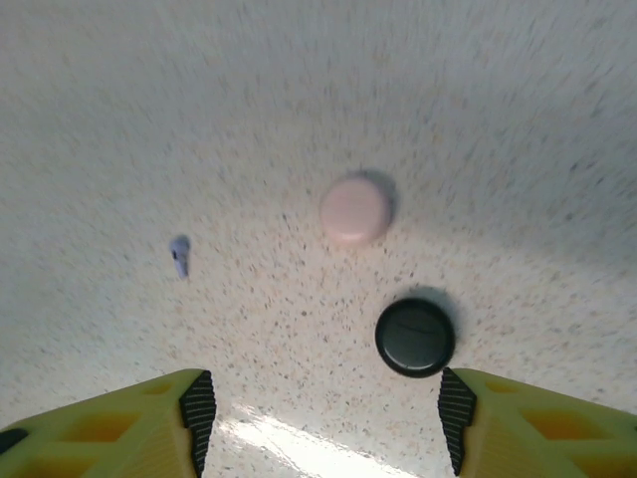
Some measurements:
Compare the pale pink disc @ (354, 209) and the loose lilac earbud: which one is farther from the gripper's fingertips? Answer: The loose lilac earbud
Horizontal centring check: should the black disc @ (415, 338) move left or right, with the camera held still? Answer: Left
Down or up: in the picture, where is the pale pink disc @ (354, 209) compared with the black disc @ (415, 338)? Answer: Up
